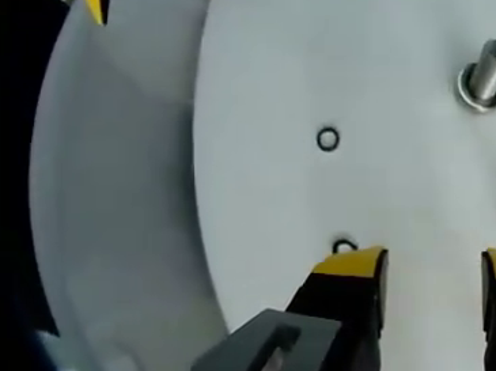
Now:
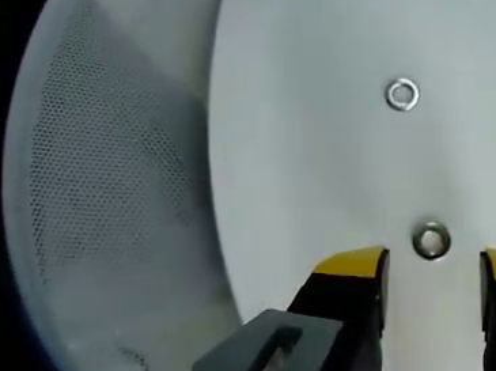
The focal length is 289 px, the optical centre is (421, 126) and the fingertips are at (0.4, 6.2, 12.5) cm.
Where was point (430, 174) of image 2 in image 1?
[347, 202]
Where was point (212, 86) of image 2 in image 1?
[195, 119]
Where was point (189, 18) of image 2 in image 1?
[175, 56]
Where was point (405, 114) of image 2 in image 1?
[330, 155]
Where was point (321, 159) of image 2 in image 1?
[271, 187]
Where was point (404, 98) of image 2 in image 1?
[331, 142]
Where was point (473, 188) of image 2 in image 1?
[380, 214]
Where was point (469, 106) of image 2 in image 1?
[379, 150]
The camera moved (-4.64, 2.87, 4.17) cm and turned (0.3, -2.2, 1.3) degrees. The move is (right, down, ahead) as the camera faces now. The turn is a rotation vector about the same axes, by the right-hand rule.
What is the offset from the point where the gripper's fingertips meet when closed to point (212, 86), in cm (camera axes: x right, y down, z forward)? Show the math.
Match in image 1: (195, 119)
Lens distortion: too large to triangulate
Depth ≈ 16.0 cm
Right of the camera ≈ -14.4 cm
Down from the camera ≈ -2.8 cm
From the fingertips = (right, down, depth) − fingertips = (-14.4, -2.8, 16.0) − (0.4, 6.2, 12.5) = (-14.8, -9.0, 3.5) cm
Is that point where the fingertips would close? no
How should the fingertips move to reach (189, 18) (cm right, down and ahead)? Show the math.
Match in image 1: (175, 56)
Lens distortion: too large to triangulate
Depth ≈ 17.3 cm
Right of the camera ≈ -19.7 cm
Down from the camera ≈ -9.2 cm
From the fingertips = (right, down, depth) − fingertips = (-19.7, -9.2, 17.3) − (0.4, 6.2, 12.5) = (-20.1, -15.4, 4.8) cm
Is that point where the fingertips would close? no
